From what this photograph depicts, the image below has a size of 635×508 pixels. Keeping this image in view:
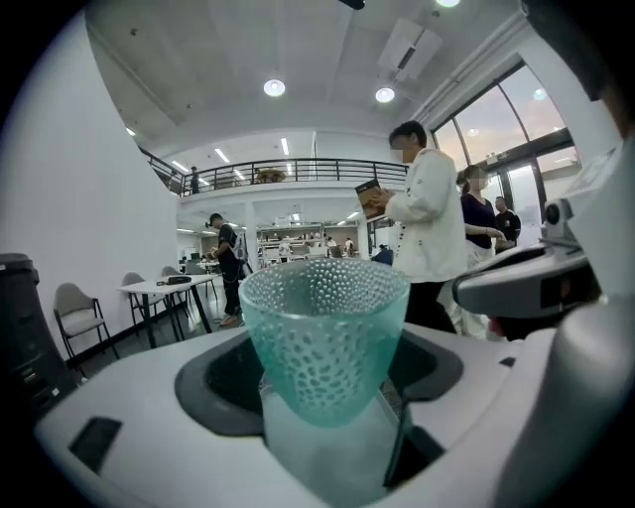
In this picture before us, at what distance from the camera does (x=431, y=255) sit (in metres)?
0.643

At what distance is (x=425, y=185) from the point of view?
0.599 meters

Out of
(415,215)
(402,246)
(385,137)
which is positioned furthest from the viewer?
(385,137)

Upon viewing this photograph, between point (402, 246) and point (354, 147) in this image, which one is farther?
point (354, 147)

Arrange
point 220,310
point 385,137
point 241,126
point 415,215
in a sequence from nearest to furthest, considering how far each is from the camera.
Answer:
point 415,215 → point 220,310 → point 241,126 → point 385,137

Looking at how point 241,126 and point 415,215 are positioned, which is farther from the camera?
point 241,126

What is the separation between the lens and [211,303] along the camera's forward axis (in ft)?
7.901

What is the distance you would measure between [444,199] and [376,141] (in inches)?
214.56

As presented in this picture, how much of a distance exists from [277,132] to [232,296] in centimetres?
495.3

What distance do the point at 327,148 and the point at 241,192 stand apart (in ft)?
9.897

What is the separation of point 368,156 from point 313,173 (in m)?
1.980

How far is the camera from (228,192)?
11.682 ft

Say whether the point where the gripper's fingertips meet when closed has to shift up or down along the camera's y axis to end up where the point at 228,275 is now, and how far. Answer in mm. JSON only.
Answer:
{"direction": "down", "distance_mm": 244}

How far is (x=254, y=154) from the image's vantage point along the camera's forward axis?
553.4 centimetres

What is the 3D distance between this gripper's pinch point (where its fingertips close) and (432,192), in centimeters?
78.8

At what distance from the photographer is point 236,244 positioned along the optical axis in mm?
1921

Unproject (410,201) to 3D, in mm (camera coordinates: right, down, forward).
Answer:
(451, -259, 659)

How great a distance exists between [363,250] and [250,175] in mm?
5994

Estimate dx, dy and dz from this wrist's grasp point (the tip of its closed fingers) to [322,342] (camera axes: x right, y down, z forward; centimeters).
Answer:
(-0.7, -2.4, -6.5)

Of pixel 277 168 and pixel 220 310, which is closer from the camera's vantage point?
pixel 220 310

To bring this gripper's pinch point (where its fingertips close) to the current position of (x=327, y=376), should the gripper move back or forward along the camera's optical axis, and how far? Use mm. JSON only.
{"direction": "back", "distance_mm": 62}

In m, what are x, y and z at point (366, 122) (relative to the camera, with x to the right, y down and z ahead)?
(1.559, -4.371, 3.909)

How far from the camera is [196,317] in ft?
6.100

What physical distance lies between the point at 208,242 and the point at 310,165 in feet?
20.835

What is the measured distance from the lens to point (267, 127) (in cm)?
369.7

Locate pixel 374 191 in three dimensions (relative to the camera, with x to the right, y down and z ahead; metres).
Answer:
(0.357, -0.403, 0.903)

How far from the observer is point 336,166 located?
411.7cm
